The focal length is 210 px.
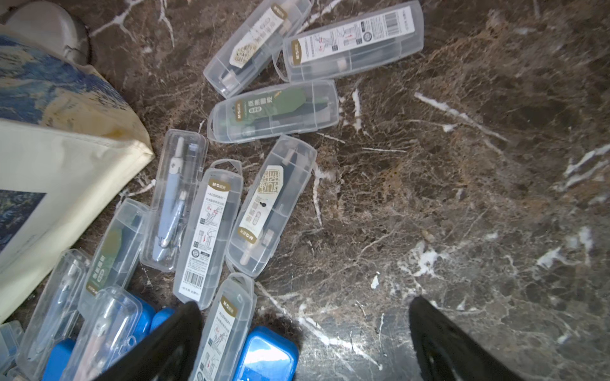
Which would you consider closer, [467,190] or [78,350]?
[467,190]

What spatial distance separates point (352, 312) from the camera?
19.5 cm

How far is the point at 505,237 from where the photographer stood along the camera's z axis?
0.175 metres

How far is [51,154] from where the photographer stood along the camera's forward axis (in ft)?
0.573

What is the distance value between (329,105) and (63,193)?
0.265 m

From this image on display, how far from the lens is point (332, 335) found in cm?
19.7

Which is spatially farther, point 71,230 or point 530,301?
point 71,230

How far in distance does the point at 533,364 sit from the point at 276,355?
204mm

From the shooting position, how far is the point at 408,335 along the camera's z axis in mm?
184

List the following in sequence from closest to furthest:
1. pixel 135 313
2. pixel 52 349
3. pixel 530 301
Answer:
pixel 530 301 < pixel 135 313 < pixel 52 349

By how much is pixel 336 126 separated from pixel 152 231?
218 mm

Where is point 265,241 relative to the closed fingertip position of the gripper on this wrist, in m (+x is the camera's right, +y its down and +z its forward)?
(-0.036, -0.005, 0.106)

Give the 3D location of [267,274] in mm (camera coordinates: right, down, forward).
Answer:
(-36, 80, 215)

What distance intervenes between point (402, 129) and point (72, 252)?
0.387 meters

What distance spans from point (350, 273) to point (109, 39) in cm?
40.4

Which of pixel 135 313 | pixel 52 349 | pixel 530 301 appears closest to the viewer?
pixel 530 301

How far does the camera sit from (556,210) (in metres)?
0.170

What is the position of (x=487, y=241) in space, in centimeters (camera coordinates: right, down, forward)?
(15.3, 4.1, 17.8)

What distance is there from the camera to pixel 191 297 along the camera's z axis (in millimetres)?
209

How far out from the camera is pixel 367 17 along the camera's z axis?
194 millimetres

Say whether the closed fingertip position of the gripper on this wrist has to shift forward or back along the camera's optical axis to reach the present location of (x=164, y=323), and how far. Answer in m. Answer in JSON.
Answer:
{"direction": "back", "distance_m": 0.018}

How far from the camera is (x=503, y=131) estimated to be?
7.17 inches

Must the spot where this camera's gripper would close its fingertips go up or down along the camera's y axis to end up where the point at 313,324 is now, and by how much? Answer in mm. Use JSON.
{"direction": "down", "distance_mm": 68}

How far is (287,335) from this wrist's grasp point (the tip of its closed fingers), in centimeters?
13.8

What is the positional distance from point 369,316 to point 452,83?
21.0 cm

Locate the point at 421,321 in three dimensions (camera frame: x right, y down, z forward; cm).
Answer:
(4.7, 4.9, 8.4)

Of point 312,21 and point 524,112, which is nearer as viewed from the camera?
point 524,112
